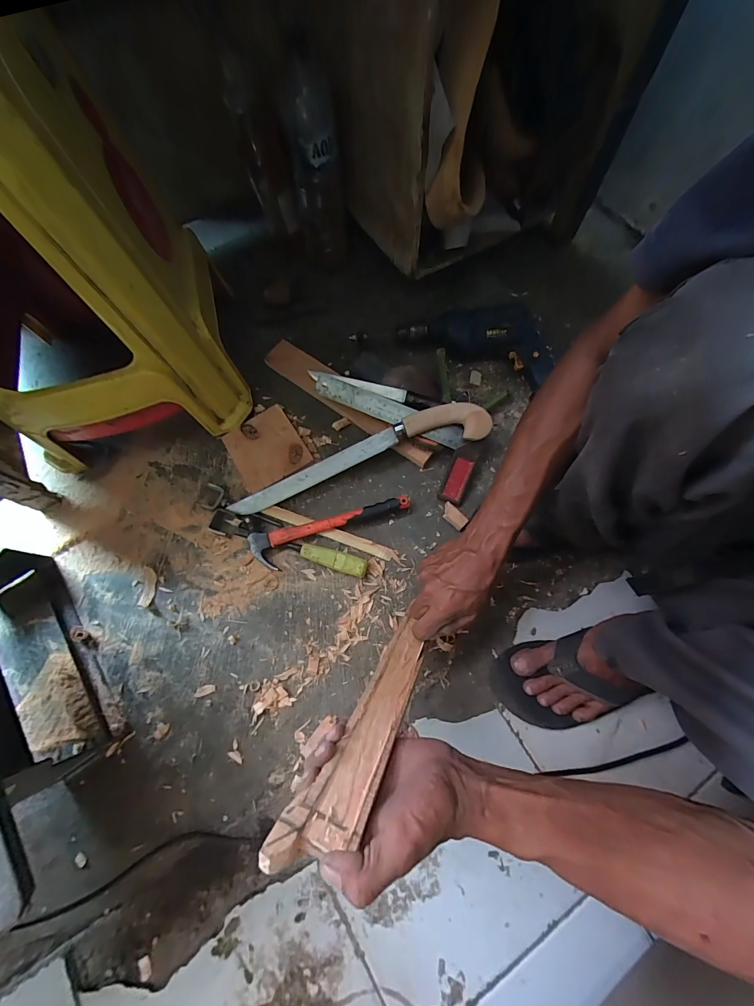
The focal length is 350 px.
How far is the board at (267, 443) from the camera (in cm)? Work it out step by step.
Opposite edges: (235, 466), (298, 433)
Actual size ~ 12.4 cm
Apparent size = sqrt((298 - 235)**2 + (466 - 433)**2) = 71 px
Depth = focal length * actual size / apparent size = 350 * 12.4 / 71 = 61.1 cm
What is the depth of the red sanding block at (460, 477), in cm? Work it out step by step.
Opposite edges: (465, 459), (449, 502)
Actual size ~ 7.7 cm
Apparent size = sqrt((465 - 449)**2 + (502 - 459)**2) = 46 px
Depth = focal length * actual size / apparent size = 350 * 7.7 / 46 = 58.6 cm
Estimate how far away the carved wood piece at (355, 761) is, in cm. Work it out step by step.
Opposite edges: (420, 641), (271, 874)
Actual size ~ 27.2 cm
Apparent size = sqrt((420 - 271)**2 + (874 - 641)**2) = 277 px
Depth = focal length * actual size / apparent size = 350 * 27.2 / 277 = 34.4 cm
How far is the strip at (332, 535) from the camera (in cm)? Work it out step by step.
Opposite edges: (265, 509), (400, 559)
Actual size ~ 23.4 cm
Apparent size = sqrt((400 - 265)**2 + (559 - 509)**2) = 144 px
Depth = focal length * actual size / apparent size = 350 * 23.4 / 144 = 56.9 cm
